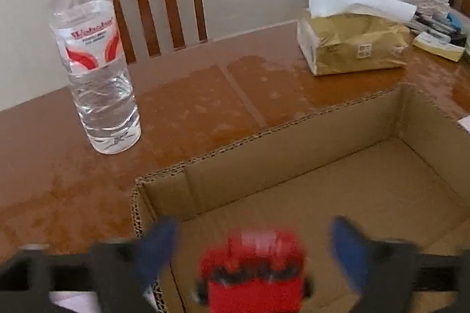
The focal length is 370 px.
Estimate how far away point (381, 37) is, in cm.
42.3
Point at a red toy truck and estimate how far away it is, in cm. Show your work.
Location: (249, 277)
Edges: (198, 274), (304, 276)
Size in pixels = √((304 − 198)² + (276 − 274)²) = 106 px
True size ≈ 3.5 cm
Depth = focal length × true size ÷ size in pixels = 370 × 3.5 ÷ 106 = 12.2 cm
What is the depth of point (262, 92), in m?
0.43
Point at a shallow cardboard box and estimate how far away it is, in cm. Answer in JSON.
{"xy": [388, 161], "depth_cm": 32.1}
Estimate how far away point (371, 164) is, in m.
0.32
